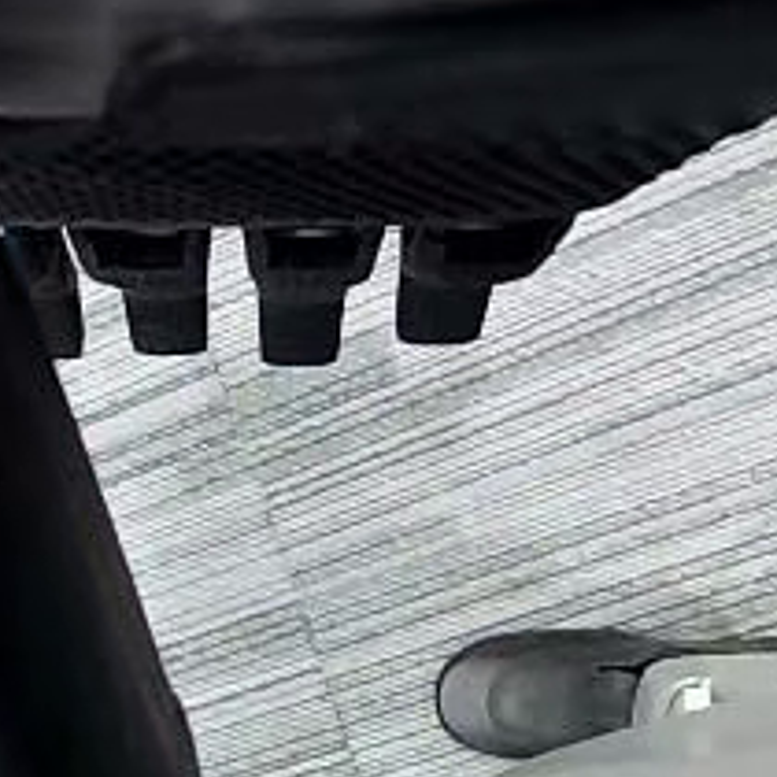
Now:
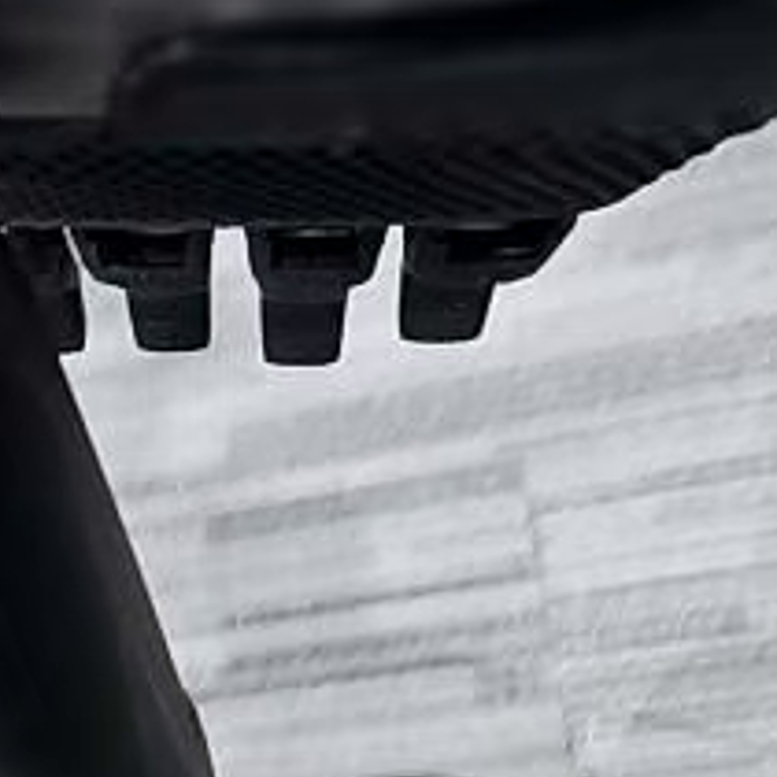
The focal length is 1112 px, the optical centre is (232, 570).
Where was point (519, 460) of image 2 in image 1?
hidden
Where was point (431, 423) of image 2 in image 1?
hidden
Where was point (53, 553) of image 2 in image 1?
on the gripper
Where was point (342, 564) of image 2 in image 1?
hidden
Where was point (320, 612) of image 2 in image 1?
hidden
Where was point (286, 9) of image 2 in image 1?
on the gripper
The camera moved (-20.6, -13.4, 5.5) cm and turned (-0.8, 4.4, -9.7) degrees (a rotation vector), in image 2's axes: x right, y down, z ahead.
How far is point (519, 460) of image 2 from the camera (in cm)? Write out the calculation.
Match in image 1: hidden, so can't triangulate
Estimated depth ≈ 59.6 cm
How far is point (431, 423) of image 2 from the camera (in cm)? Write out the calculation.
Match in image 1: hidden, so can't triangulate
Estimated depth ≈ 60.4 cm
